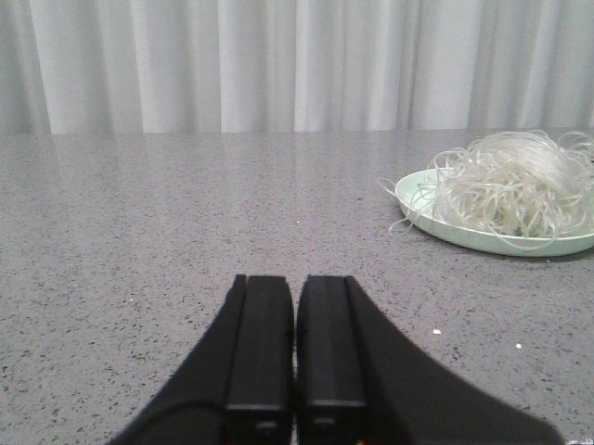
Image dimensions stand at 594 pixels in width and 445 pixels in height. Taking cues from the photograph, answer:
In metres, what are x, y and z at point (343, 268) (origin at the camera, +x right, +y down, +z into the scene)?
(0.034, 0.049, 0.336)

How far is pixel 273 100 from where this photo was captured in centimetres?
78.6

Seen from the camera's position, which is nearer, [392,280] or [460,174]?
[392,280]

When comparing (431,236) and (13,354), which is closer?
(13,354)

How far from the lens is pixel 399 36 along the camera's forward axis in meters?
0.748

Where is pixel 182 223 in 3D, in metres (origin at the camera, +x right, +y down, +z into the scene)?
(-0.106, 0.020, 0.418)

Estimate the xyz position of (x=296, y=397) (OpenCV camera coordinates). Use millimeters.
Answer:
(0, 35, 83)

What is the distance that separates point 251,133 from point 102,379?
592 mm

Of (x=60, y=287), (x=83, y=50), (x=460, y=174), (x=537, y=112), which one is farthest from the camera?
(x=537, y=112)

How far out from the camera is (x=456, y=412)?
64 millimetres

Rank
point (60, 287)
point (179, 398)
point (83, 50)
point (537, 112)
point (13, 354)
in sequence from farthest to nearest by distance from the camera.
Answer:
point (537, 112) > point (83, 50) > point (60, 287) > point (13, 354) > point (179, 398)

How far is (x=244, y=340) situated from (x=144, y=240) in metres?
0.321

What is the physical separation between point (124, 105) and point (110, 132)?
57 mm

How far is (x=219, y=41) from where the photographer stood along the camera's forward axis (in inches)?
28.70

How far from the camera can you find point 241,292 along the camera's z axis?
0.107m

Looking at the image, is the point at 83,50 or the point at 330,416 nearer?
the point at 330,416

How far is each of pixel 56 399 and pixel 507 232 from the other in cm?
31.0

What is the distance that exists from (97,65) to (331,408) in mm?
801

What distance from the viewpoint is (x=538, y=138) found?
38.0cm

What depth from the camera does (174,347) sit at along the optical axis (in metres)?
0.255

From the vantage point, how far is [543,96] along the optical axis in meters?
0.801

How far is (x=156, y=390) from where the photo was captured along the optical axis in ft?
0.739

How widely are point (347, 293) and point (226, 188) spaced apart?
412 mm
